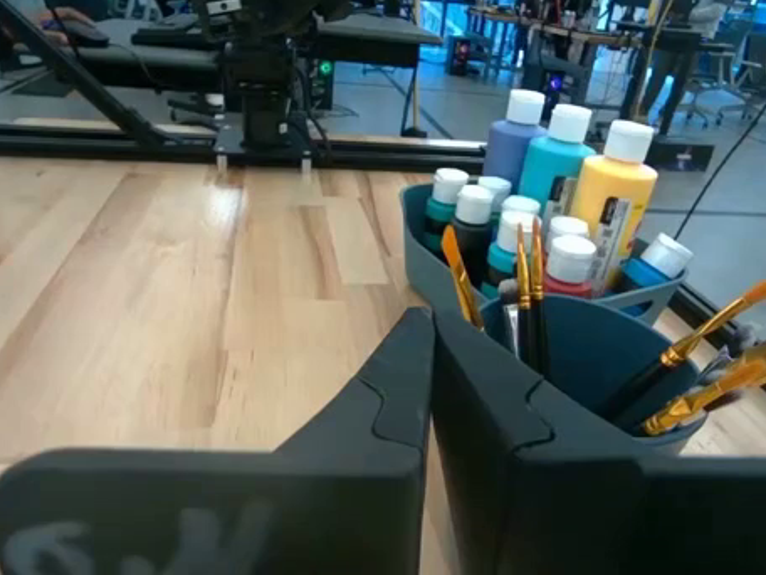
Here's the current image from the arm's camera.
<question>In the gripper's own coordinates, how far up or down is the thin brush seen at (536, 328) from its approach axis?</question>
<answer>down 4.1 cm</answer>
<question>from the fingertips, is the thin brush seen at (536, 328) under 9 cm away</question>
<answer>no</answer>
